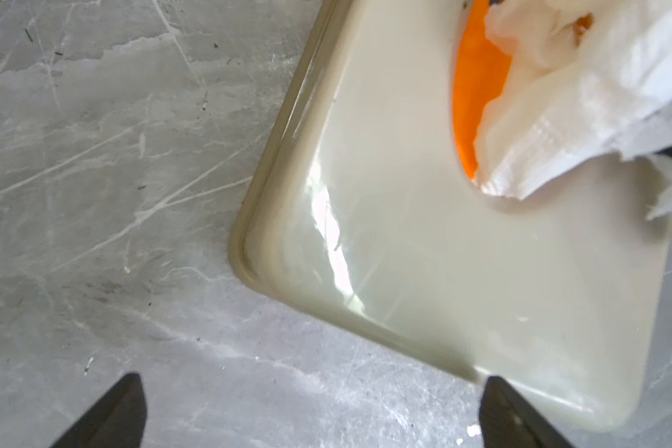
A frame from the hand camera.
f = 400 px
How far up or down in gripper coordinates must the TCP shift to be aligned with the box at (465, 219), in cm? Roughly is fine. Shift 3 centimetres up.
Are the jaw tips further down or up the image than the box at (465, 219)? In the image, the jaw tips appear further down.
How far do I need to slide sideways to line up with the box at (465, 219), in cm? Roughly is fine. Around 4 centimetres right.
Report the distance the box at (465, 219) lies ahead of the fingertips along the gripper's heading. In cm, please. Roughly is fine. Something like 3 centimetres.
